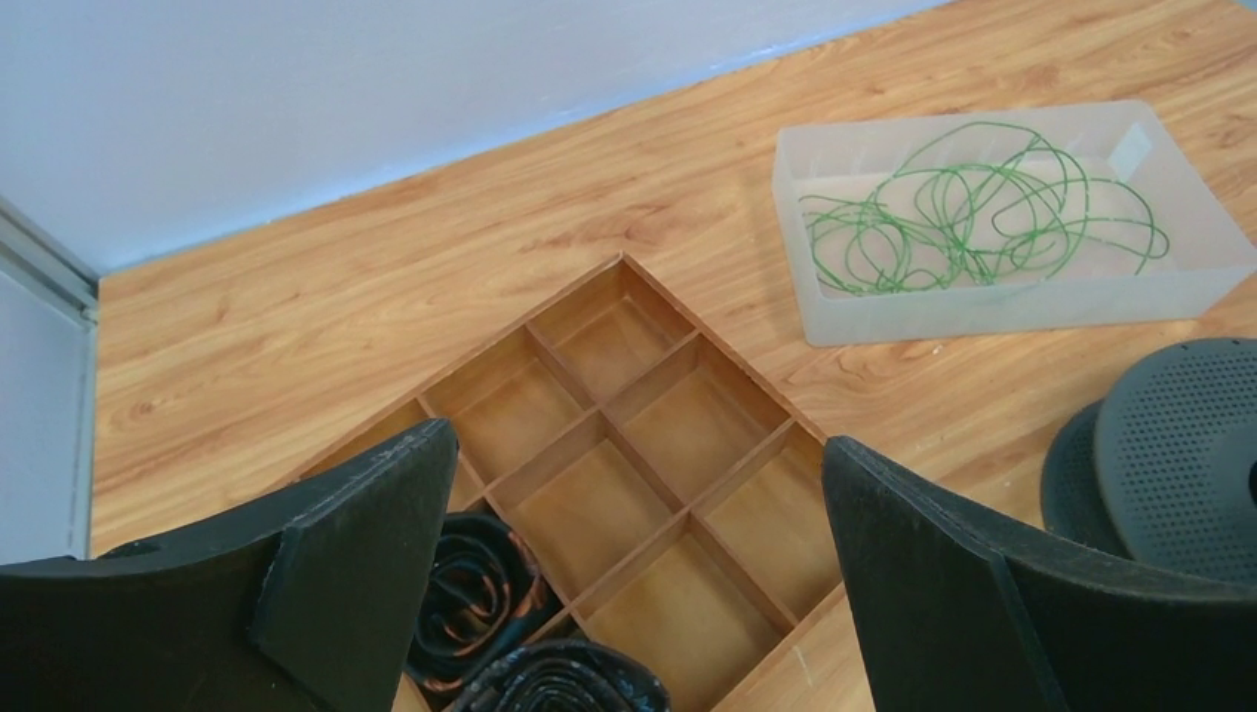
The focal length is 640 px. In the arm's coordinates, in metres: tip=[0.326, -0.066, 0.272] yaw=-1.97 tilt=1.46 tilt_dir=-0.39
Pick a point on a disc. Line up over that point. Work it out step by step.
Disc: at (1176, 423)
Going straight down, the gripper lands at: (678, 647)
Offset right in the picture ≈ 0.276 m
Offset up in the picture ≈ 0.102 m
Picture right, in the arm's axes = (cos(yaw), sin(yaw)) = (cos(-1.97), sin(-1.97)) = (-0.389, -0.921)
Picture up, in the arm's axes = (-sin(yaw), cos(yaw)) = (0.921, -0.389)
Move = offset right * picture right + offset up * picture up = 0.276 * (-0.389, -0.921) + 0.102 * (0.921, -0.389) = (-0.013, -0.294) m
New position = tip + move = (0.326, -0.066) + (-0.013, -0.294) = (0.313, -0.360) m
Length of the move = sqrt((-0.013)^2 + (-0.294)^2) = 0.294 m
Lined up already (within 0.02 m)? 0.294 >= 0.02, so no
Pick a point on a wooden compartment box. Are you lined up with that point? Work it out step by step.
Wooden compartment box: at (639, 456)
Going straight down, the gripper lands at: (678, 647)
Offset right in the picture ≈ -0.021 m
Offset up in the picture ≈ 0.107 m
Picture right, in the arm's axes = (cos(yaw), sin(yaw)) = (cos(-1.97), sin(-1.97)) = (-0.389, -0.921)
Picture up, in the arm's axes = (-sin(yaw), cos(yaw)) = (0.921, -0.389)
Move = offset right * picture right + offset up * picture up = -0.021 * (-0.389, -0.921) + 0.107 * (0.921, -0.389) = (0.107, -0.022) m
New position = tip + move = (0.326, -0.066) + (0.107, -0.022) = (0.433, -0.088) m
Length of the move = sqrt(0.107^2 + (-0.022)^2) = 0.109 m
Lined up (within 0.02 m)? 0.109 >= 0.02, so no
